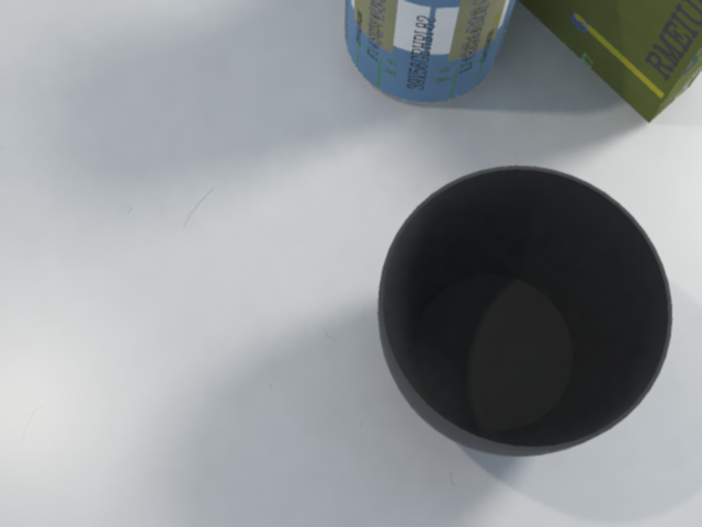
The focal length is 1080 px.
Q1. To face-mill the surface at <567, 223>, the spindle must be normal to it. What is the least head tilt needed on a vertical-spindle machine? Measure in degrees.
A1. roughly 82 degrees

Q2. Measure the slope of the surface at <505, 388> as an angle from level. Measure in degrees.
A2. roughly 0 degrees

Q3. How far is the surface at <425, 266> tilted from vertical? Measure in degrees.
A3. roughly 17 degrees

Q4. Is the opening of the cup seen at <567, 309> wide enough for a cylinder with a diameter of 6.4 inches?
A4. no

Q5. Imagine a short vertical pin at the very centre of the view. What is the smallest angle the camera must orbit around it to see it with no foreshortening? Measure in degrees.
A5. roughly 73 degrees

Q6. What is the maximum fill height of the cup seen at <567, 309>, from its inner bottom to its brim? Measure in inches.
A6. roughly 2.9 inches

